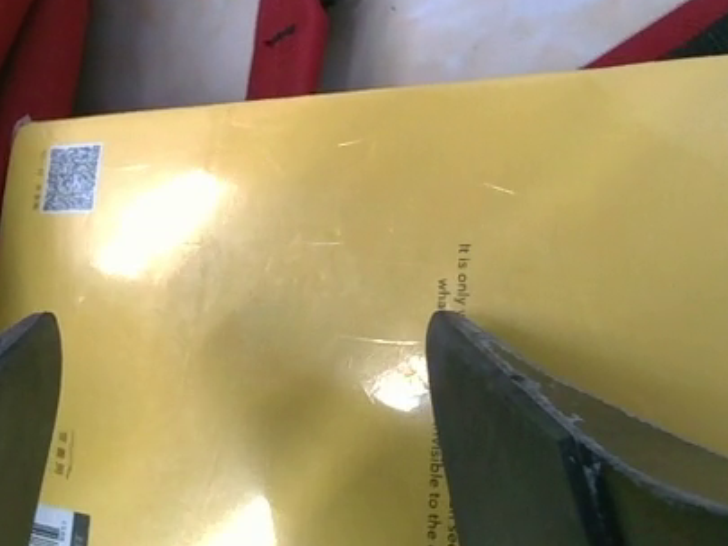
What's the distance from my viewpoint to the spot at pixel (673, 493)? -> 7.3 centimeters.
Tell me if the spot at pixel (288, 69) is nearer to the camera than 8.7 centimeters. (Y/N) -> N.
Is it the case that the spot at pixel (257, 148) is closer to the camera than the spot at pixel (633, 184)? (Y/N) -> N.
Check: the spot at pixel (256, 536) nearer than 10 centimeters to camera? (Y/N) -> N.
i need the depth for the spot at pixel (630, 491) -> 7.7 centimeters.
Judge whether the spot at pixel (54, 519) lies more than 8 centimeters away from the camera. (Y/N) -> Y.
